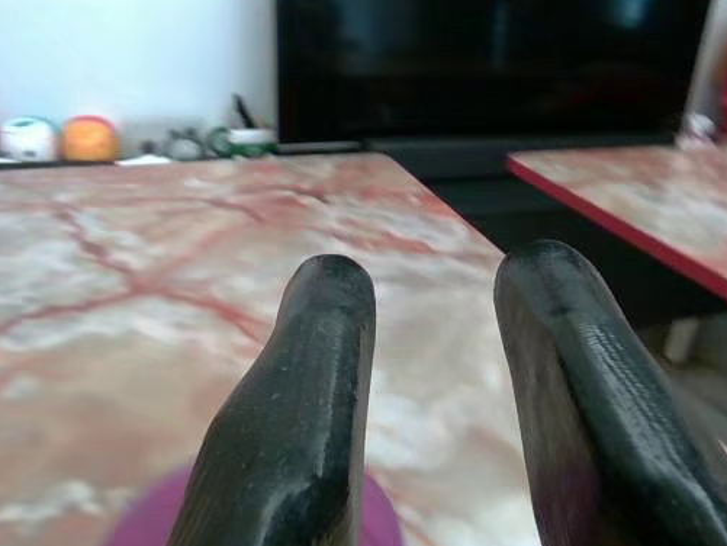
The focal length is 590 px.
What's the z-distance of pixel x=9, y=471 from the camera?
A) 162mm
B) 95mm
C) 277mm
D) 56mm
C

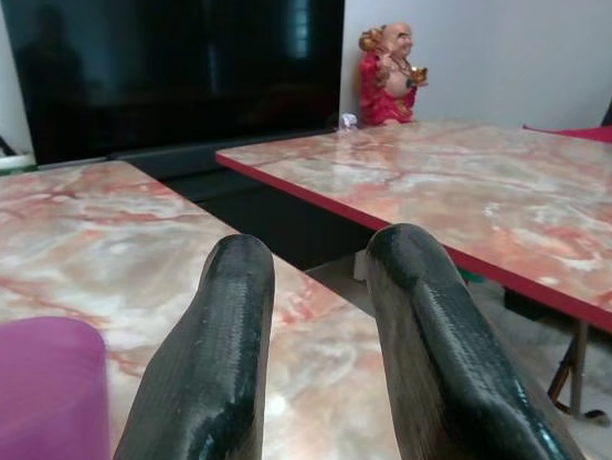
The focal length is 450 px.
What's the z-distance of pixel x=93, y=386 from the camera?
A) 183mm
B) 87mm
A

